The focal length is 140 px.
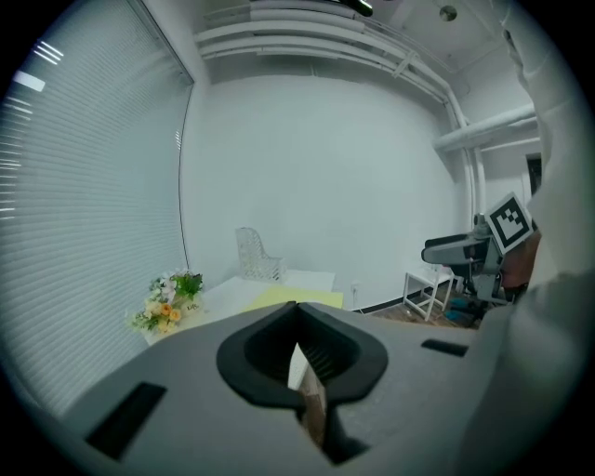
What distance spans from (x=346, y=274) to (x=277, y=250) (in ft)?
2.270

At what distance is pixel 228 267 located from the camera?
3.768 ft

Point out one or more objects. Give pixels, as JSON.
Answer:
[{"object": "folder", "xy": [295, 297]}]

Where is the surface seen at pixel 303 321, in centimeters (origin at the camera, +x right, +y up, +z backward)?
(0.5, -6.4, -9.4)

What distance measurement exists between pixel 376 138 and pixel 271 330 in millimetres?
1773

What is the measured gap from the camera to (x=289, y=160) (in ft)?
3.712

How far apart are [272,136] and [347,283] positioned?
1547mm

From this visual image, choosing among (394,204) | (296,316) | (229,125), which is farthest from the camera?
(394,204)

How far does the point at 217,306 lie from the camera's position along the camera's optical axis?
535 mm

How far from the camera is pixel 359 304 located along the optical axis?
4.344 ft

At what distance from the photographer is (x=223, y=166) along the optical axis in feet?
3.539

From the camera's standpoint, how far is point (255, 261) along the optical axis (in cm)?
77.9

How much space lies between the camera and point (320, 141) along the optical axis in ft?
3.744

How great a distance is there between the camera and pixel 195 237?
37.81 inches

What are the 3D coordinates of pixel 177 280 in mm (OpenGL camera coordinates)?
(-455, -171, -420)

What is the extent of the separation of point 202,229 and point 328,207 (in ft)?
3.718

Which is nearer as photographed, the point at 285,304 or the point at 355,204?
the point at 285,304
